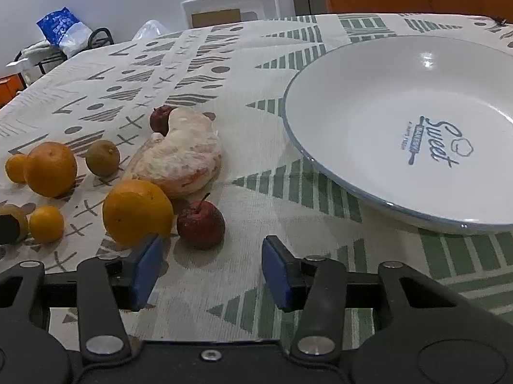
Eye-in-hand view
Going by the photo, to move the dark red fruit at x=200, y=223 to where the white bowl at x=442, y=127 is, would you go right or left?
Right

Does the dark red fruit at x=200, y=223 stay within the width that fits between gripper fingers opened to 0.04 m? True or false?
True

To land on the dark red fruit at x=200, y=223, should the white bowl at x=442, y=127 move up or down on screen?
Down

